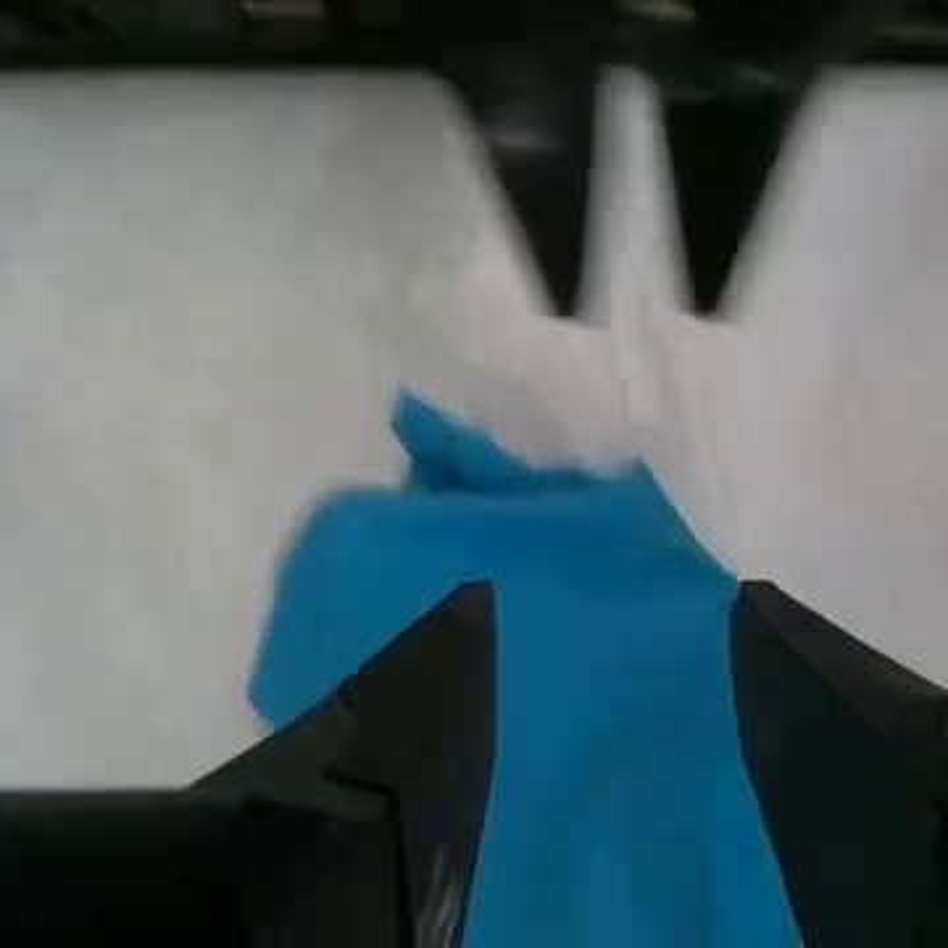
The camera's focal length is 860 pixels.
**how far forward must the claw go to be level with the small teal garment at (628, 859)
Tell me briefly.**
111 millimetres more.

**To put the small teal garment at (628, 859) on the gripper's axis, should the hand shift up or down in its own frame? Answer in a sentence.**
It's down in the gripper's frame.

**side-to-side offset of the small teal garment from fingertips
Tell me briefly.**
Just about 20 millimetres to the right.

